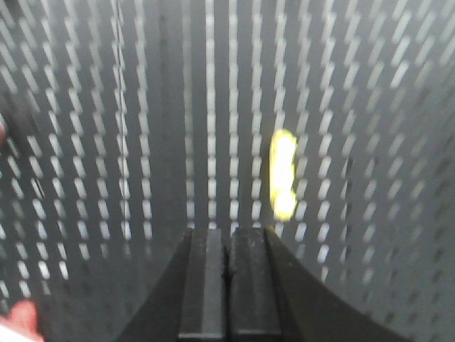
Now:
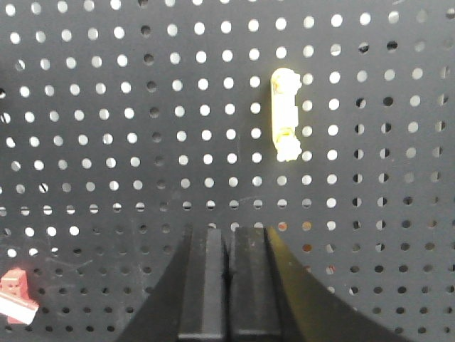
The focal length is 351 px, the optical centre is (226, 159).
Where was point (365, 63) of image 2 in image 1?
[353, 128]
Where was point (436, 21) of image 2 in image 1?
[415, 96]
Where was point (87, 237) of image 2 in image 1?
[96, 275]
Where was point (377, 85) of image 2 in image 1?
[364, 147]
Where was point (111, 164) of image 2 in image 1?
[125, 208]
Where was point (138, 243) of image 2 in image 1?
[143, 282]
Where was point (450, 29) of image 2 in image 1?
[427, 103]
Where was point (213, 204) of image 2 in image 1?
hidden
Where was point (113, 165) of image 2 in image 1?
[126, 209]
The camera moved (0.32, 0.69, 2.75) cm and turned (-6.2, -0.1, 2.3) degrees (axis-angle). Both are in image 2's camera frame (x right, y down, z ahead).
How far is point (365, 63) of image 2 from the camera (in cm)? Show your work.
Match in image 1: (353, 128)
Lens distortion: small
With the camera's turn undone = (353, 128) rotated by (6.2, 0.1, -2.3) degrees = (354, 84)
Parallax in y = 84 - 63 = 21 px
Pixels from centre = 84 - 159 = -75 px
Depth = (focal length × move down - pixels from centre × move ahead) / parallax = (351 × 0.69 - (-75) × 2.75) / 21 = (242.19 - (-206.25)) / 21 = 448.44 / 21 = 21.4 cm
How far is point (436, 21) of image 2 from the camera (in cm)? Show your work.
Match in image 1: (415, 96)
Lens distortion: small
With the camera's turn undone = (415, 96) rotated by (6.2, 0.1, -2.3) degrees = (417, 48)
Parallax in y = 48 - 21 = 27 px
Pixels from centre = 48 - 159 = -111 px
Depth = (focal length × move down - pixels from centre × move ahead) / parallax = (351 × 0.69 - (-111) × 2.75) / 27 = (242.19 - (-305.25)) / 27 = 547.44 / 27 = 20.3 cm
